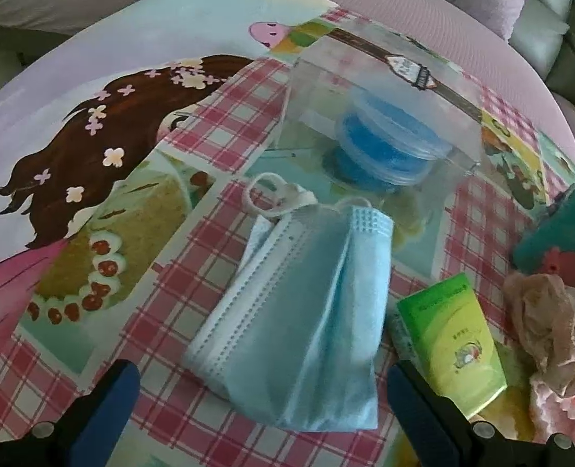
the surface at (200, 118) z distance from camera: 7.1 inches.
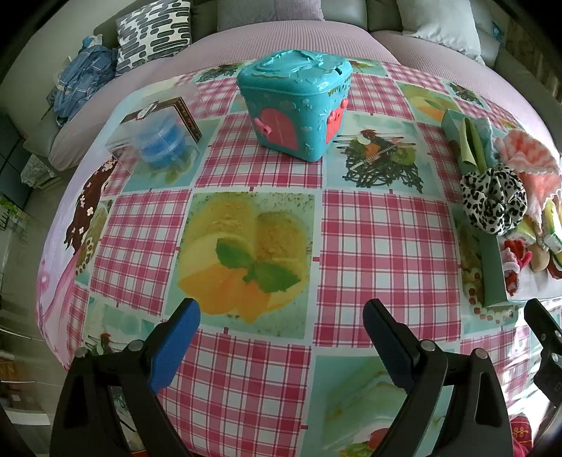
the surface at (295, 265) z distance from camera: 6.1 inches.
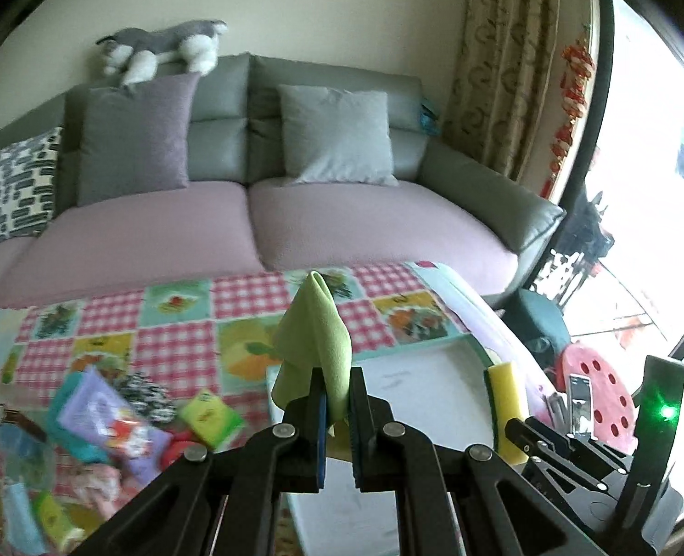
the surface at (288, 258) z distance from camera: 21.9 inches.
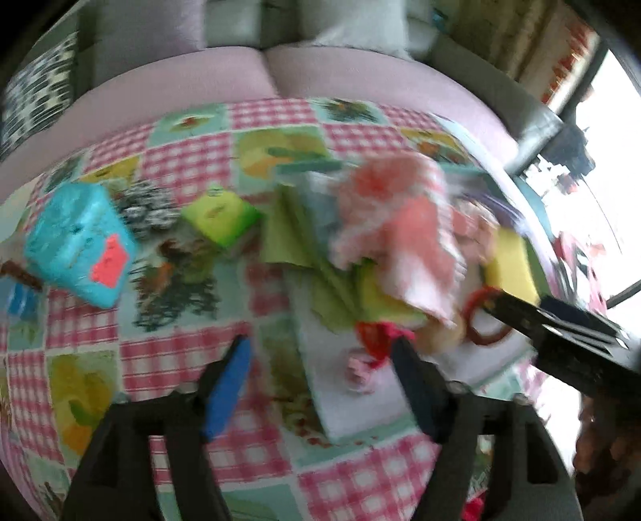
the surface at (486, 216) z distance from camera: 7.7 inches.
